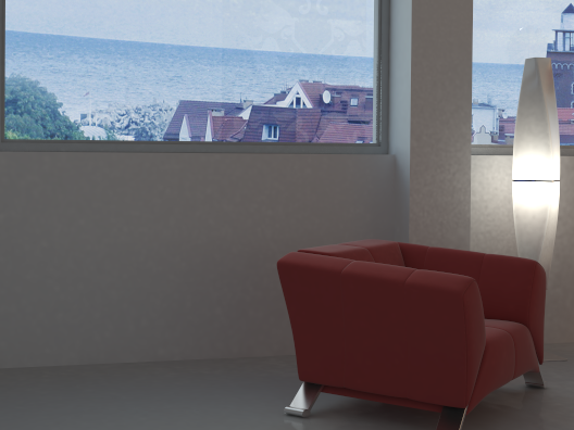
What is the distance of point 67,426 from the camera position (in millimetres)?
4196

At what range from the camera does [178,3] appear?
558cm

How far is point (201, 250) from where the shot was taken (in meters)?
5.59

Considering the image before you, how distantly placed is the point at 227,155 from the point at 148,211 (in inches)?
22.3

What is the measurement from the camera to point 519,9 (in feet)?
20.7

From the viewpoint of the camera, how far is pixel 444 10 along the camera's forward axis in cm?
577

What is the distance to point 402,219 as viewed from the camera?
5.87 m

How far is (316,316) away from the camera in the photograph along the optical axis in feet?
14.7

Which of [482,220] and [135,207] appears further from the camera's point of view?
[482,220]

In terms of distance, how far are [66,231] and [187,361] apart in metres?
1.02

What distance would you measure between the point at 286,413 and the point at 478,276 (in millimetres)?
1261

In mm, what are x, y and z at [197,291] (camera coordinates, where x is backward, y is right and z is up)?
(-5595, -522, -444)

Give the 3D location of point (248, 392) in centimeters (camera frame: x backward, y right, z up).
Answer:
(-488, -20, -89)

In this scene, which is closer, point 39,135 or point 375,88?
point 39,135

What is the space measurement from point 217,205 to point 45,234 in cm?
101

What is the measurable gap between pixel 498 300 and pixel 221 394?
4.78 ft

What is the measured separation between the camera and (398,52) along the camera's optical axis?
19.3ft

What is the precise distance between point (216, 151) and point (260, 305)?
3.11 ft

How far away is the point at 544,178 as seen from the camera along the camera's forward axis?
5.75 meters

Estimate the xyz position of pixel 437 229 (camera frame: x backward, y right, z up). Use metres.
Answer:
(-5.85, 0.89, -0.08)

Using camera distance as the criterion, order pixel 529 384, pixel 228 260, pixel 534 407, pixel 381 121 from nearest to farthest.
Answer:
pixel 534 407 → pixel 529 384 → pixel 228 260 → pixel 381 121

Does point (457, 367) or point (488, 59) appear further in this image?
point (488, 59)

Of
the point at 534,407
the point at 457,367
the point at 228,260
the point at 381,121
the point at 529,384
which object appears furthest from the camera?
the point at 381,121
